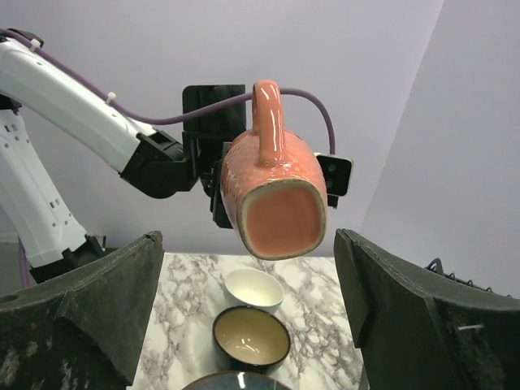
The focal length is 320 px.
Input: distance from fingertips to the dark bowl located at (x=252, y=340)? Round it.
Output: My estimate: 17 inches.
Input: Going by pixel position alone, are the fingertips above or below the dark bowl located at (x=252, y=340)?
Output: The fingertips appear above the dark bowl located at (x=252, y=340) in the image.
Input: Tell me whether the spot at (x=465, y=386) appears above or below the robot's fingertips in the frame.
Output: In the frame, the spot at (x=465, y=386) is below the robot's fingertips.
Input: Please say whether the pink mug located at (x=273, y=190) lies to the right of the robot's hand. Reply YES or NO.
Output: YES
